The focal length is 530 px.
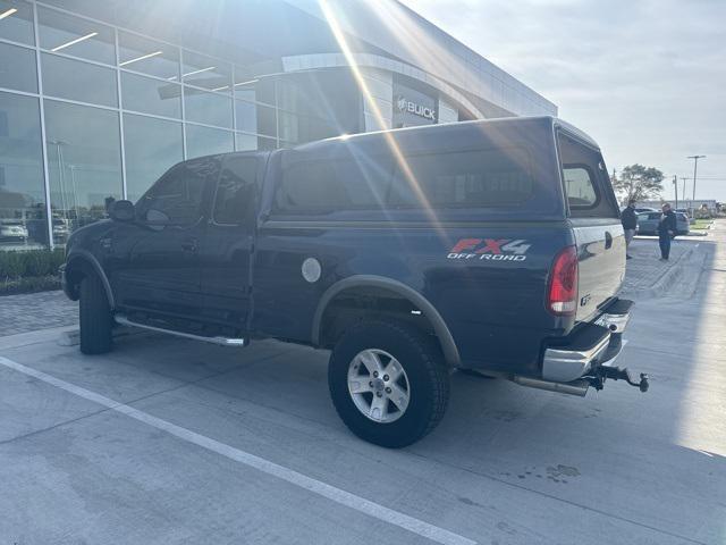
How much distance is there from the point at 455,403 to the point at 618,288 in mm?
1612

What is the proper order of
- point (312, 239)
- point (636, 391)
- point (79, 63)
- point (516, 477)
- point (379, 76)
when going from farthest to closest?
point (379, 76) > point (79, 63) > point (636, 391) > point (312, 239) > point (516, 477)

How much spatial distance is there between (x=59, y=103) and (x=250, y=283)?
10901 mm

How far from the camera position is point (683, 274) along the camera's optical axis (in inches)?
524

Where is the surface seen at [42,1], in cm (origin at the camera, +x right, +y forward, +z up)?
(-695, 1152, 587)

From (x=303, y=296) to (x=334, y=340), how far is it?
42 centimetres

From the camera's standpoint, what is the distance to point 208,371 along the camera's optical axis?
204 inches

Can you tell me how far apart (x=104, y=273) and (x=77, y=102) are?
30.4ft

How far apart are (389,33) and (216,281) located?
54.3ft

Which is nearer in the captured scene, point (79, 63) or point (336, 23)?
point (79, 63)

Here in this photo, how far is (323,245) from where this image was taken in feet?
12.3

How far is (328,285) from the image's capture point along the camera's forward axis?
374cm

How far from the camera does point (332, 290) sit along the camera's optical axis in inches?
145

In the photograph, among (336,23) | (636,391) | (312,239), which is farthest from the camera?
(336,23)

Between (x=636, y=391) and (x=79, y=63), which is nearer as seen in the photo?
(x=636, y=391)

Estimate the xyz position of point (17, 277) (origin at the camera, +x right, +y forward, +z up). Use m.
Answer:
(-6.44, 9.91, -0.10)

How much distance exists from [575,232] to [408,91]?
62.8 ft

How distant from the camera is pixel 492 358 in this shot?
319cm

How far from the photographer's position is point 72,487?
3.03 m

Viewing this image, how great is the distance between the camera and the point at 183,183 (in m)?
4.98

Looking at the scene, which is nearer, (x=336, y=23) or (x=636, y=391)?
(x=636, y=391)

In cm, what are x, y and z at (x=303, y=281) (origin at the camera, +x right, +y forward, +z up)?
(-43, 388, -6)

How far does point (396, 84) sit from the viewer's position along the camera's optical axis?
65.2 feet
